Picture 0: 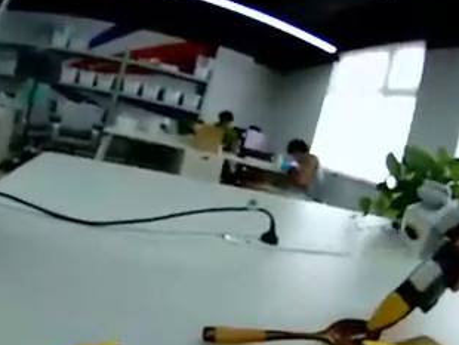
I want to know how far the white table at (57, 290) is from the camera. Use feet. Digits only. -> 0.8
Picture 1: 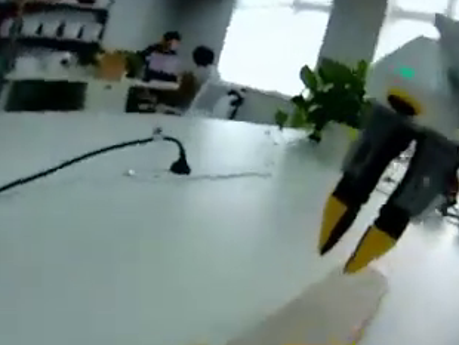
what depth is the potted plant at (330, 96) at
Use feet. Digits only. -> 3.0
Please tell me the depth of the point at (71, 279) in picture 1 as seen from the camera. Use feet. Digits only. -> 0.7
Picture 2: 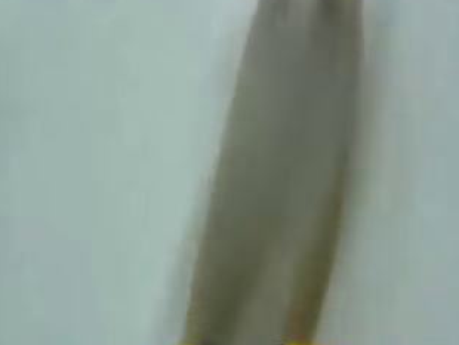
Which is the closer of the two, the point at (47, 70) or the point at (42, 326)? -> point at (42, 326)
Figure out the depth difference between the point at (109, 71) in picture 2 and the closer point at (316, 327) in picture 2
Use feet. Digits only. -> 0.1
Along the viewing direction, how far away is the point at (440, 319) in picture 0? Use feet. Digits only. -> 1.2
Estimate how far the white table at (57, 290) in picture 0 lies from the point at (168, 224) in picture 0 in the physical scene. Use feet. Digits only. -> 1.0
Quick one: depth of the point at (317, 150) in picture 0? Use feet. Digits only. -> 13.4
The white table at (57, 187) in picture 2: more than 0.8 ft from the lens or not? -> No.
